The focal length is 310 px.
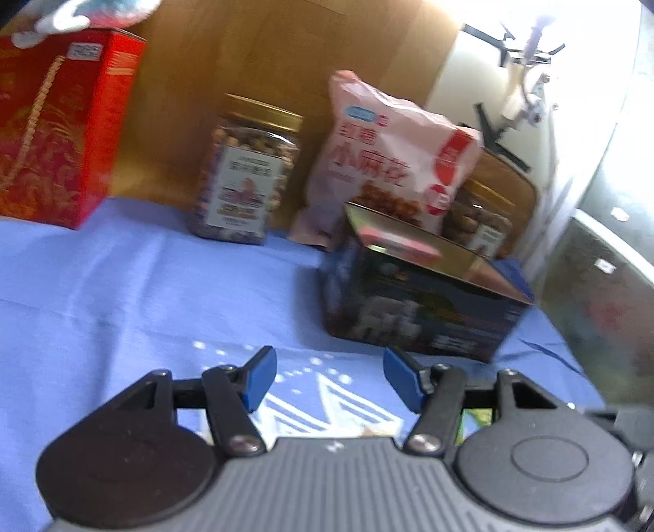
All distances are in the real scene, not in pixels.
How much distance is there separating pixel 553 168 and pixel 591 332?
15.13 inches

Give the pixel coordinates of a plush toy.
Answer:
[82,12]

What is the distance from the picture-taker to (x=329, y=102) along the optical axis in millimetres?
350

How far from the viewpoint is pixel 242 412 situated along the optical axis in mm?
73

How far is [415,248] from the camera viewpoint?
36.2 cm

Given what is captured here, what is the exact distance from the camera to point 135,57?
20.2 centimetres

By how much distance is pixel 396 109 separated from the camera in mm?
330

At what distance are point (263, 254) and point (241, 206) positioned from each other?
0.059 metres

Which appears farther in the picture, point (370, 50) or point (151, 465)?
point (370, 50)

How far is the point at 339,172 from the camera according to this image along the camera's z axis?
357 mm

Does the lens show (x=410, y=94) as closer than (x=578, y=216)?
Yes

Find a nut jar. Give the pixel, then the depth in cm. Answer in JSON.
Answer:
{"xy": [245, 180], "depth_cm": 29.0}

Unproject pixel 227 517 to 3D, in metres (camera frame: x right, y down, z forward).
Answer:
(-0.019, 0.041, 0.039)

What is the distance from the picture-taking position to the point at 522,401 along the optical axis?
0.078 meters

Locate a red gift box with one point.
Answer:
(53, 135)

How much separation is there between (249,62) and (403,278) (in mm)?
312

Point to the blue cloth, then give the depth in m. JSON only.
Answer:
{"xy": [122, 286], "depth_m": 0.190}

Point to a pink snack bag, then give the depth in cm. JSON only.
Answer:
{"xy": [392, 163], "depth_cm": 35.2}

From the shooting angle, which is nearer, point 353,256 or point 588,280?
point 353,256

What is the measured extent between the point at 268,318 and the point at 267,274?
6.9 cm

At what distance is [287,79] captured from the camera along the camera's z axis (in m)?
0.318

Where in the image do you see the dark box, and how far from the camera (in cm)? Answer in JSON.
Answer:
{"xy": [416, 310], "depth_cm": 25.2}

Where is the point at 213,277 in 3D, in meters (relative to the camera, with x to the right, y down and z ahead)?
(-0.107, -0.004, 0.255)
